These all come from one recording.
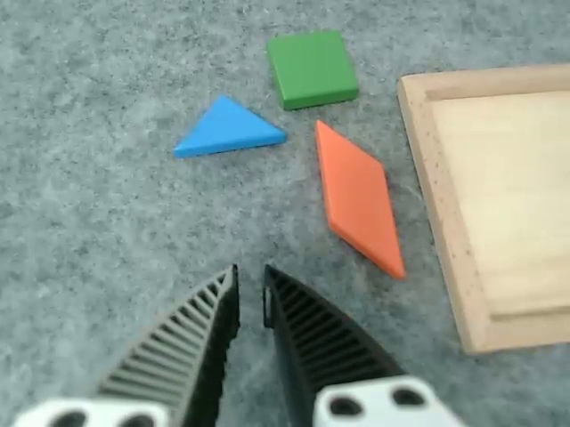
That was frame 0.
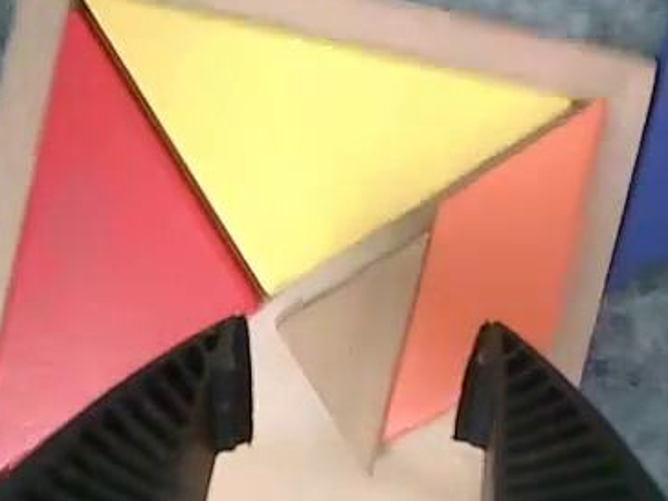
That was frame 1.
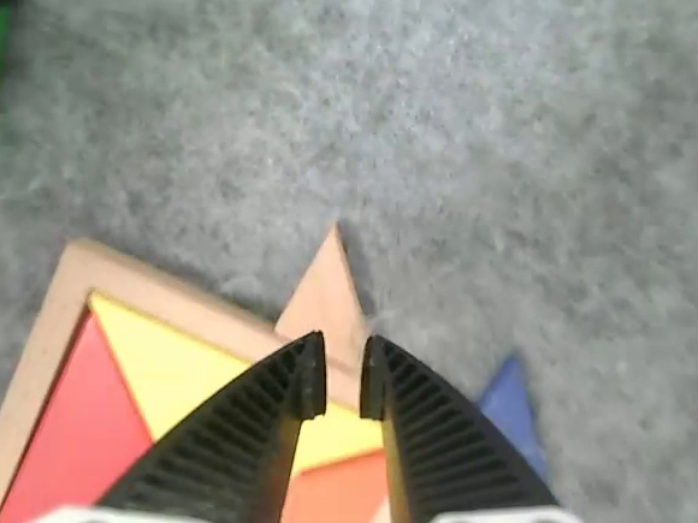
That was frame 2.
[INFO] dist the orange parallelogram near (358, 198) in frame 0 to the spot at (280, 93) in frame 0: 57 mm
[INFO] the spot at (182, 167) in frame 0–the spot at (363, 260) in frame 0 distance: 80 mm
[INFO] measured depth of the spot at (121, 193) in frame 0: 158 mm
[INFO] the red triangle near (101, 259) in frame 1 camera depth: 163 mm
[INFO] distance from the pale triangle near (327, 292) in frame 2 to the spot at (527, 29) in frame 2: 88 mm
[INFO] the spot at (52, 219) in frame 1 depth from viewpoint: 163 mm
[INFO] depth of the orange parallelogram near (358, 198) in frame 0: 152 mm
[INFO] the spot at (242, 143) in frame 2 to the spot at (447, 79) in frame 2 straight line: 57 mm
